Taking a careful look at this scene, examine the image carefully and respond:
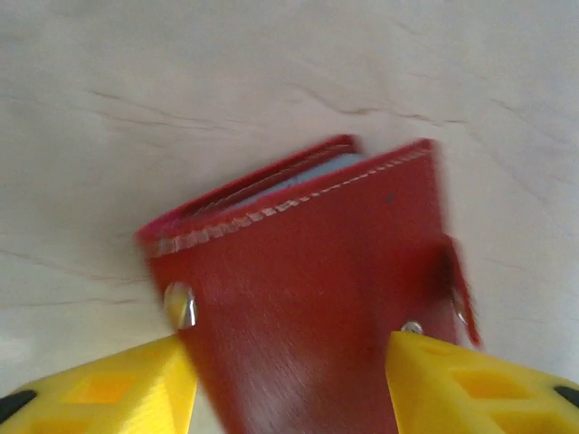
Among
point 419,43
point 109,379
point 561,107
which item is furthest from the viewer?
point 561,107

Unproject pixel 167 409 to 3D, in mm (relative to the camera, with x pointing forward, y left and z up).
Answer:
(75, 25, -41)

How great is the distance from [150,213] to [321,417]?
7.6cm

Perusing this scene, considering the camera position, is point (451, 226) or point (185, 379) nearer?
point (185, 379)

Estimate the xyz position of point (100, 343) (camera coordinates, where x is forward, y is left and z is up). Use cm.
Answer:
(9.2, 4.8, -3.3)

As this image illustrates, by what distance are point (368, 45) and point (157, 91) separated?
2.59 inches

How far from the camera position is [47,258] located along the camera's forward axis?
0.085 meters

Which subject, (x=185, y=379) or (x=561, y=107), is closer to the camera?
(x=185, y=379)

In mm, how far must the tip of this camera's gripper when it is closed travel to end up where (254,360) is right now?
11

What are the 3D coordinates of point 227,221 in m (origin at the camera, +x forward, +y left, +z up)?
(0.091, 0.015, -0.001)

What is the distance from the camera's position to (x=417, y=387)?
0.074 metres

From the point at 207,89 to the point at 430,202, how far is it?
76 mm

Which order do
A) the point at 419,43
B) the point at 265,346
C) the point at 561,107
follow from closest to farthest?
the point at 265,346, the point at 419,43, the point at 561,107

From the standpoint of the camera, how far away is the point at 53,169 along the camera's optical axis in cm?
8.3

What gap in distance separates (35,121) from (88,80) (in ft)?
0.049

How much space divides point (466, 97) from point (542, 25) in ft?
0.159

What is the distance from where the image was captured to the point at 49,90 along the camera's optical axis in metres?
0.080

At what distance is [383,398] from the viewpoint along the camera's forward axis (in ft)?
0.363

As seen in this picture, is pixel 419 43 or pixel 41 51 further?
pixel 419 43

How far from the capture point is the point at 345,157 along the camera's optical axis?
111 mm

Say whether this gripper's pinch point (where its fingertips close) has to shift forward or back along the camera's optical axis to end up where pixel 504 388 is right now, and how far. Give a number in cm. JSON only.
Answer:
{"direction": "back", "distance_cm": 2.5}

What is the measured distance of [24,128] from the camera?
8.0cm

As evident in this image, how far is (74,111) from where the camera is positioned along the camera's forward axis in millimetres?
83

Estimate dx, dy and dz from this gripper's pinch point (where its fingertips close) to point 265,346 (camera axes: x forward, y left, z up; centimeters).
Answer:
(0.3, 0.7, 0.0)

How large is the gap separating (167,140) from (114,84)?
18mm

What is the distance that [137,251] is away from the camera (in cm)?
9.3

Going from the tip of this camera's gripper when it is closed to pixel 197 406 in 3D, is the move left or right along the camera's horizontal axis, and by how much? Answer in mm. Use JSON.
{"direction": "left", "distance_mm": 27}
